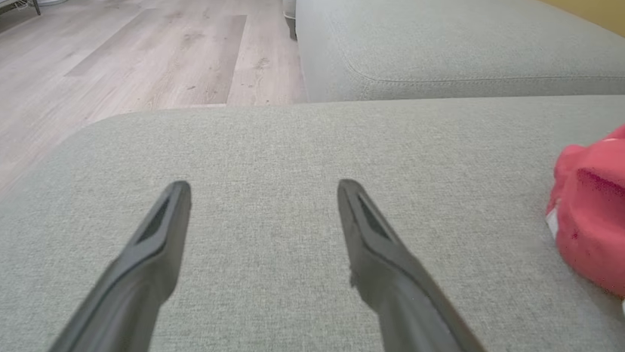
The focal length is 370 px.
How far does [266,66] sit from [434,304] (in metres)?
1.53

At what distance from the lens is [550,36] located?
665 mm

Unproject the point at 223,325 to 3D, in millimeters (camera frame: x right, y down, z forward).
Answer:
(-49, 82, 198)

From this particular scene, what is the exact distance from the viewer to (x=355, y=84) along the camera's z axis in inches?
24.08

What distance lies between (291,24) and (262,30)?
0.776 ft

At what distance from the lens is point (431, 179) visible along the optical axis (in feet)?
0.98

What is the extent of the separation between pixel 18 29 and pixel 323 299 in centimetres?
273.2

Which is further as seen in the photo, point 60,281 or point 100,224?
point 100,224

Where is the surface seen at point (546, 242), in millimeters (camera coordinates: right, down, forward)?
(145, 42, 247)

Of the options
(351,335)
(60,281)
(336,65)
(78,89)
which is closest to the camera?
(351,335)

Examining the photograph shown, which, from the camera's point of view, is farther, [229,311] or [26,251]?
[26,251]

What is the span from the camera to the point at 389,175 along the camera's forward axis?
0.30 m

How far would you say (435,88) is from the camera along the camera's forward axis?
1.918 feet

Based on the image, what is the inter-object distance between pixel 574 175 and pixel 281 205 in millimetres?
178

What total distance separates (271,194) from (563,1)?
1013 mm

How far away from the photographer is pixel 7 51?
167.3cm

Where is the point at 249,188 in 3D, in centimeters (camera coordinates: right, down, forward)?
(-5.0, 1.0, 28.9)

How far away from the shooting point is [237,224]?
0.26m

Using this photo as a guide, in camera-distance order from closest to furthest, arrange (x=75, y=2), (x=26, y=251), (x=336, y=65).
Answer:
1. (x=26, y=251)
2. (x=336, y=65)
3. (x=75, y=2)

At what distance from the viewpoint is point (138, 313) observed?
7.2cm

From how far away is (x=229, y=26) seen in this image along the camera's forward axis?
2011 millimetres

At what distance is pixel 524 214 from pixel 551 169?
67mm

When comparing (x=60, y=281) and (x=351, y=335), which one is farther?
(x=60, y=281)
